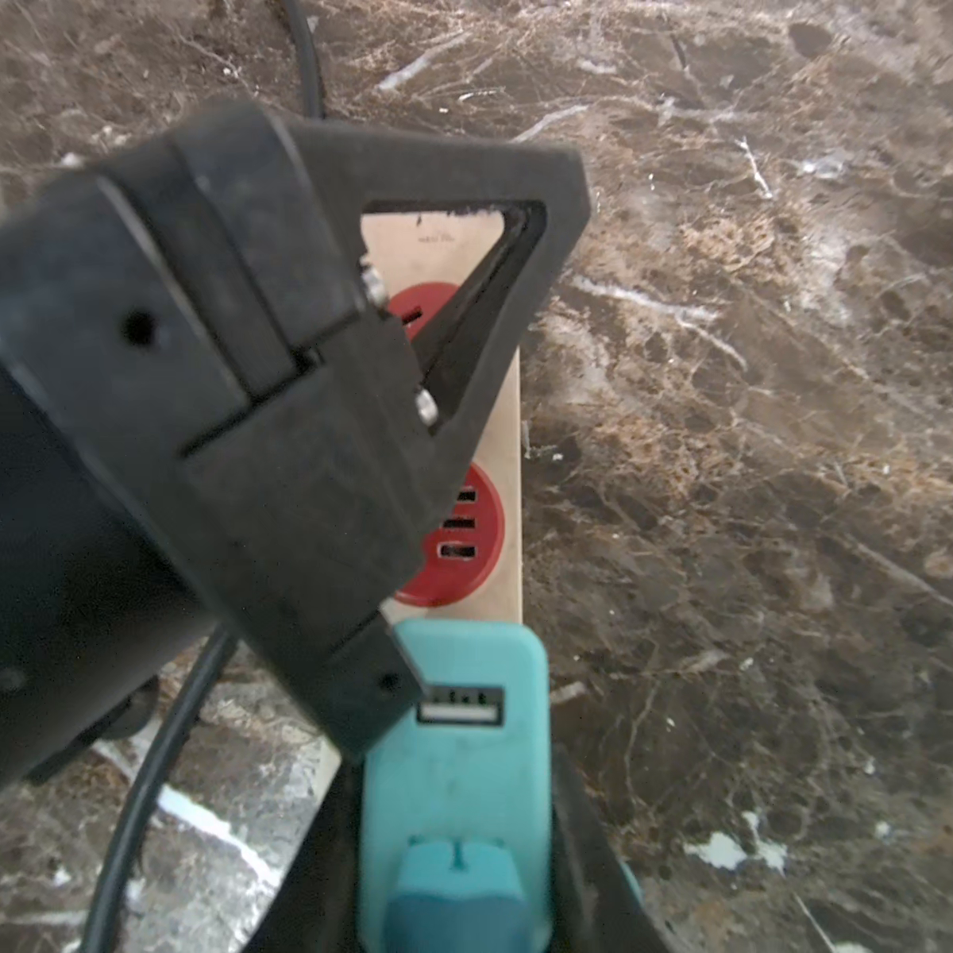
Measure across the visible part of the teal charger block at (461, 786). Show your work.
Physical size: about 2.5 cm
Endpoints: (364, 786), (549, 786)
Apparent size = 549 - 364 = 185 px
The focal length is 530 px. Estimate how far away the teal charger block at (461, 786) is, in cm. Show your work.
Distance from the camera = focal length * physical size / apparent size = 530 * 2.5 / 185 = 7.2 cm
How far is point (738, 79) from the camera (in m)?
0.198
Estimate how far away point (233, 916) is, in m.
0.137
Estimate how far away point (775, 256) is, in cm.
17.8
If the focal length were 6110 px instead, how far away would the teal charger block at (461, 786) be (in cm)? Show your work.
Distance from the camera = focal length * physical size / apparent size = 6110 * 2.5 / 185 = 82.6 cm
